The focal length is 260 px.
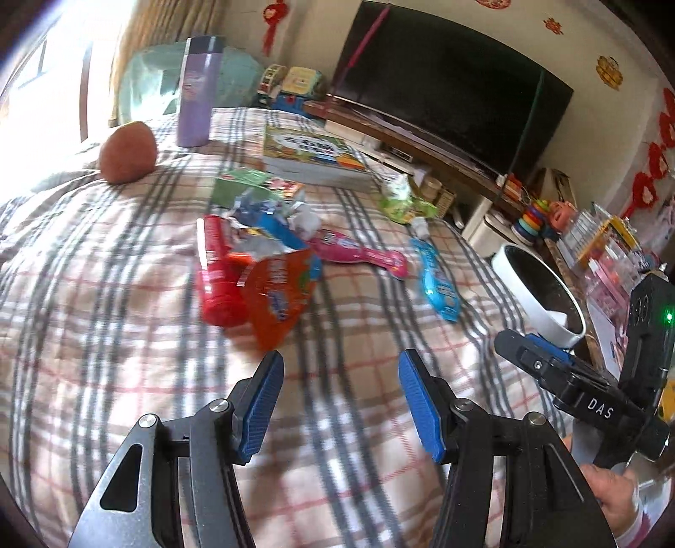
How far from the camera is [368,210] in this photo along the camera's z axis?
325 mm

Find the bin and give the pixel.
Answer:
(535, 291)

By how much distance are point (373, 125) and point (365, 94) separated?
0.900 feet

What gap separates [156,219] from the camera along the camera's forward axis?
20.1 cm

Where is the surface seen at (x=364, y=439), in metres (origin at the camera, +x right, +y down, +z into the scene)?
(0.013, 0.090, 0.136)

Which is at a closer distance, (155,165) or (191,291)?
(191,291)

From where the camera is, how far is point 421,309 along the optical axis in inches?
9.04

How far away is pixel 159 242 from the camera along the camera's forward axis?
0.605 ft

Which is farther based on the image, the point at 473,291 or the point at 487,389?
the point at 473,291

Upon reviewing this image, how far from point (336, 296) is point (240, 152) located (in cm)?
30.4

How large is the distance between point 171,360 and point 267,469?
0.09 meters

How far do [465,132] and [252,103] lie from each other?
52.60 inches

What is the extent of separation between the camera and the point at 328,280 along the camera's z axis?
211 millimetres

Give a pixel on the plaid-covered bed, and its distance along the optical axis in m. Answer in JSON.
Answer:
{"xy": [126, 337], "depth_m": 0.127}

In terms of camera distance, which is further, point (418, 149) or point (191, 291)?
point (418, 149)

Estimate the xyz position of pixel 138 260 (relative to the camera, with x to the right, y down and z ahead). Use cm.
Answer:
(-16.7, -2.3, 16.5)

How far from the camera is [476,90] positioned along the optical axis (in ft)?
2.85

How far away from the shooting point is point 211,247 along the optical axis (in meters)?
0.17

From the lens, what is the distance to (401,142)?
108.6 centimetres
